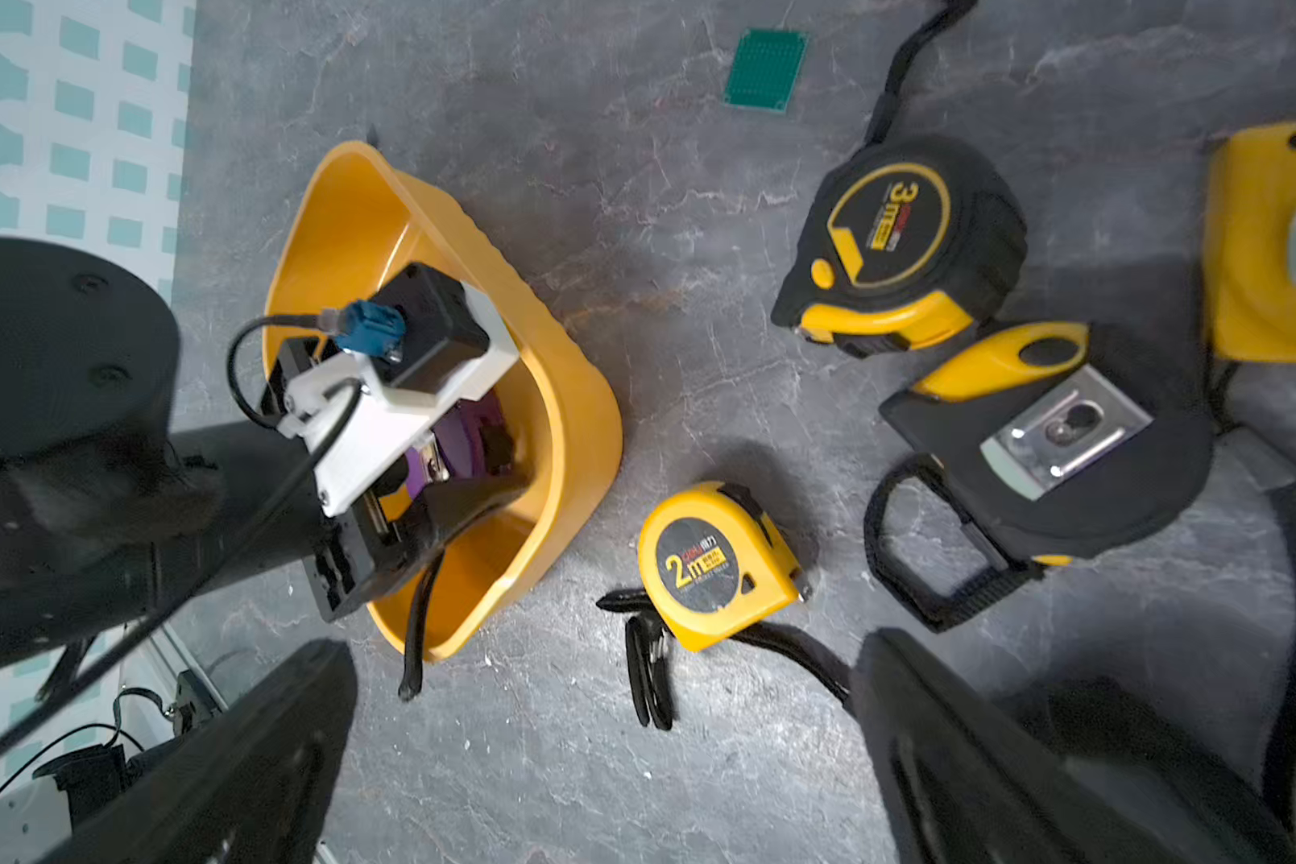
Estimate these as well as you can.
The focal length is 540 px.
**Is the small green square at pixel (768, 56) more than 5.7 centimeters in width?**
No

**How far away from the viewer does the small green square at pixel (768, 56) sit? Roughly is fine.**
23 centimeters

